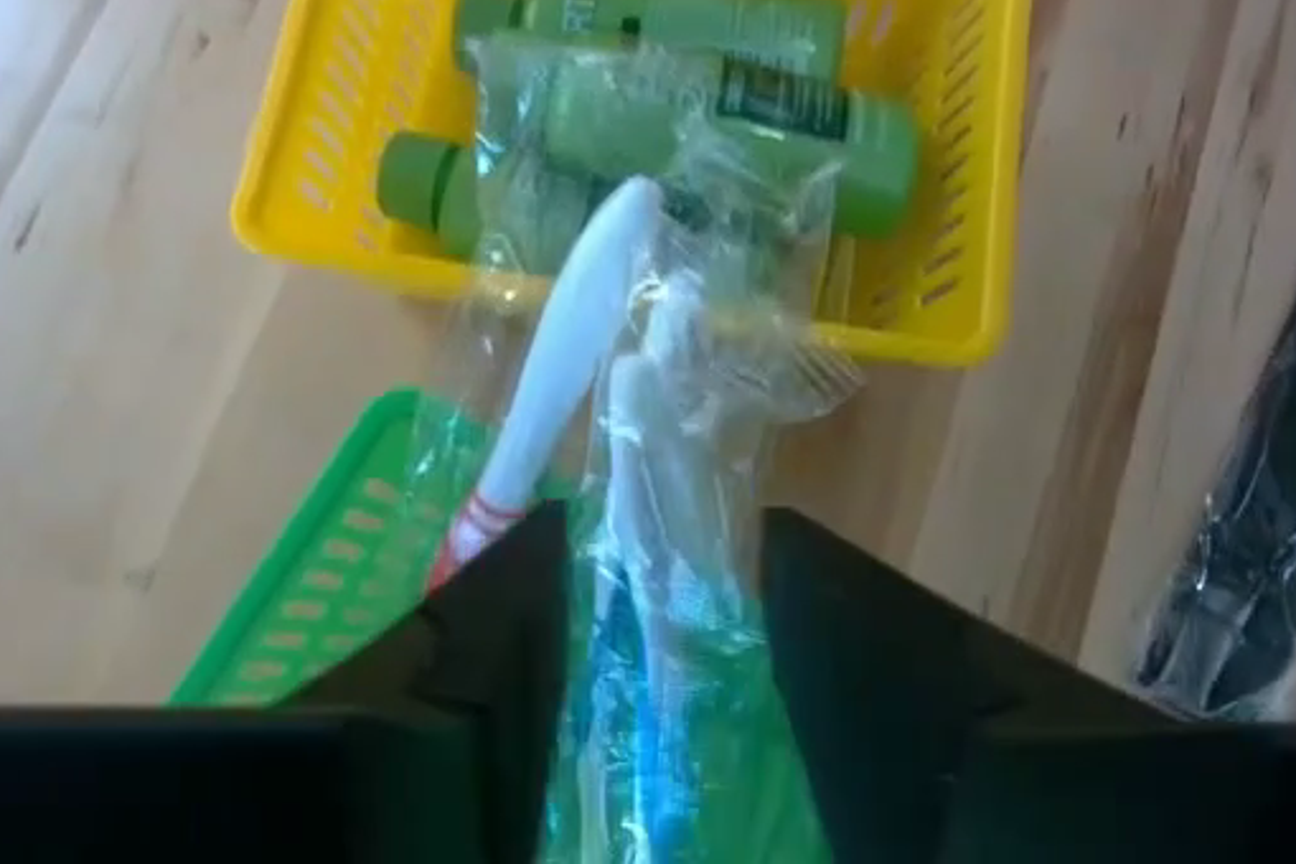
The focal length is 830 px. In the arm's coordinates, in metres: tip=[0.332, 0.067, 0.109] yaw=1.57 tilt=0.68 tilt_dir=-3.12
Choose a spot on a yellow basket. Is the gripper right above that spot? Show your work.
Yellow basket: at (346, 191)
Going straight down, the gripper lands at: (665, 562)
Gap right in the picture ≈ -0.069 m
Gap up in the picture ≈ 0.093 m
Picture right, in the arm's axes = (cos(yaw), sin(yaw)) = (cos(1.57), sin(1.57)) = (0.001, 1.000)
Picture up, in the arm's axes = (-sin(yaw), cos(yaw)) = (-1.000, 0.001)
Move = gap right * picture right + gap up * picture up = -0.069 * (0.001, 1.000) + 0.093 * (-1.000, 0.001) = (-0.093, -0.069) m
Goal = tip + move = (0.332, 0.067) + (-0.093, -0.069) = (0.239, -0.002) m
Distance to move = sqrt((-0.093)^2 + (-0.069)^2) = 0.116 m
Lined up (within 0.02 m)? 0.116 >= 0.02, so no
